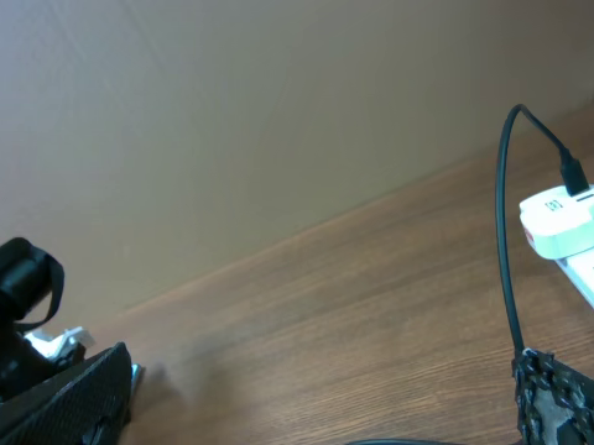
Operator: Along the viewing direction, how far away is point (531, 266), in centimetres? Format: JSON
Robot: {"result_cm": 33.6}
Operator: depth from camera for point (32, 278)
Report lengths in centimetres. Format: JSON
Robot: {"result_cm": 41.9}
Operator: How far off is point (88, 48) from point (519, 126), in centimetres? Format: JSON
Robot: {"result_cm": 61.2}
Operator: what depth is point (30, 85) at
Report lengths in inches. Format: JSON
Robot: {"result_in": 23.6}
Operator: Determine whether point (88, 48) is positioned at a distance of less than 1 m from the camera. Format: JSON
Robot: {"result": true}
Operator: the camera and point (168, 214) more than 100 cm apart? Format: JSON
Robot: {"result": false}
